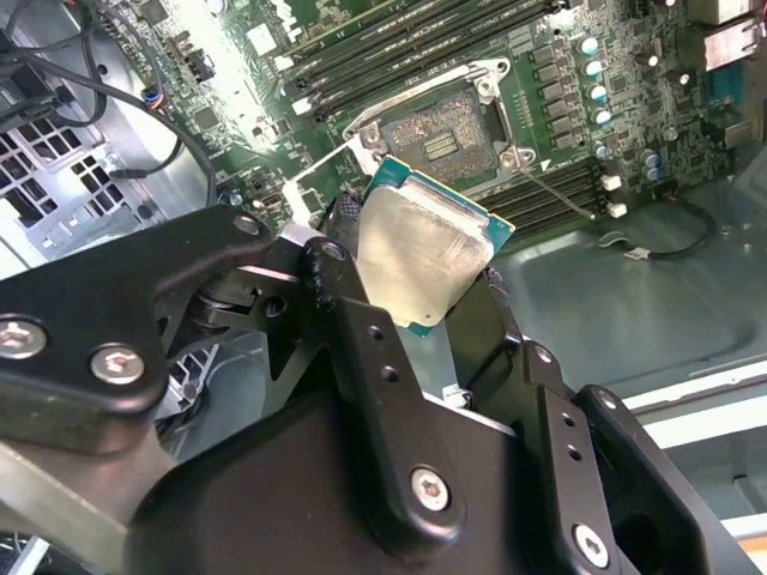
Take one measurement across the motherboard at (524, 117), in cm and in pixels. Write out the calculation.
Real size ≈ 32.7 cm
Edges: (173, 117), (753, 117)
Size in pixels = 753 − 173 = 580 px
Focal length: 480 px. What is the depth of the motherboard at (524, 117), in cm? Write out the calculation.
Depth = focal length × real size / size in pixels = 480 × 32.7 / 580 = 27.1 cm
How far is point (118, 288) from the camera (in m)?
0.071
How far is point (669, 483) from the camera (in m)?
0.090
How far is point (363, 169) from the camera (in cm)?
28.5
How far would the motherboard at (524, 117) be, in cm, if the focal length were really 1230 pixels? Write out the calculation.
Depth = focal length × real size / size in pixels = 1230 × 32.7 / 580 = 69.3 cm
